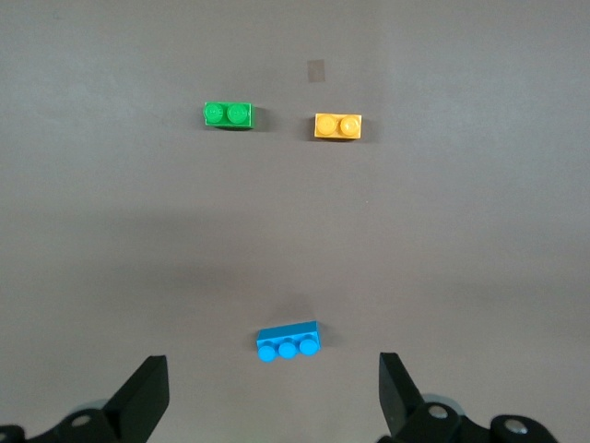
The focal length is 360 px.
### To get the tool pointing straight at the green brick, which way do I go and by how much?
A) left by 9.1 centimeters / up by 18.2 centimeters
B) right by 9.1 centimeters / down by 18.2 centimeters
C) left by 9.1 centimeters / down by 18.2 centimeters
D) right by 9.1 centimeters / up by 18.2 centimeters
A) left by 9.1 centimeters / up by 18.2 centimeters

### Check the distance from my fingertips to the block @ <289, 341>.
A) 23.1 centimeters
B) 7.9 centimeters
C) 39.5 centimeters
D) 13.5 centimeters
C) 39.5 centimeters

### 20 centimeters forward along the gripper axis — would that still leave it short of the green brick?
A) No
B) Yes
B) Yes

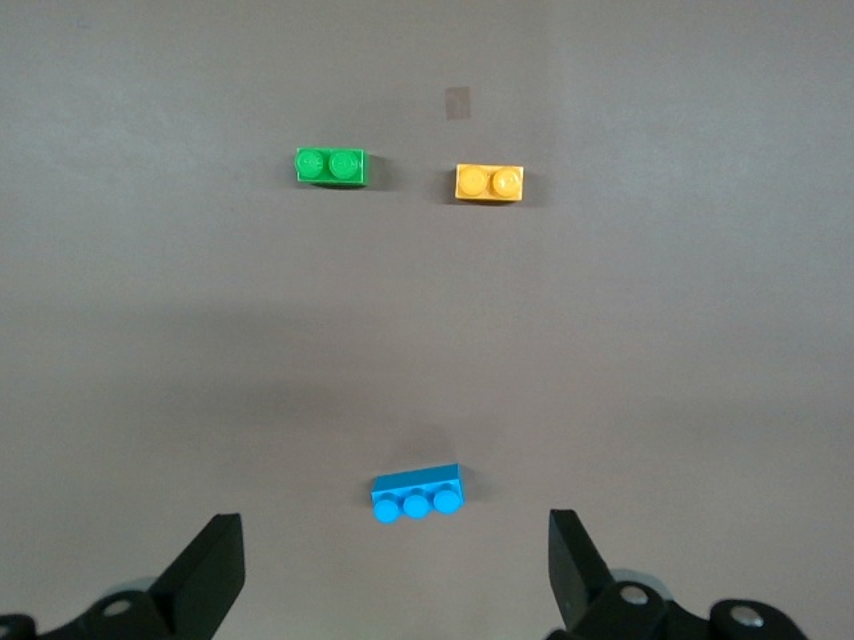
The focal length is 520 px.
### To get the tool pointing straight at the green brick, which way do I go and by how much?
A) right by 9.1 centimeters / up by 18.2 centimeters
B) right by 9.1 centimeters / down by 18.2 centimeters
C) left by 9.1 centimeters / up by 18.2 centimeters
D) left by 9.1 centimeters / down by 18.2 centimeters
C) left by 9.1 centimeters / up by 18.2 centimeters

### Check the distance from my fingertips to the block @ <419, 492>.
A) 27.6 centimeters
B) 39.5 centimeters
B) 39.5 centimeters

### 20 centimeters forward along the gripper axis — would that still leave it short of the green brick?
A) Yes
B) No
A) Yes

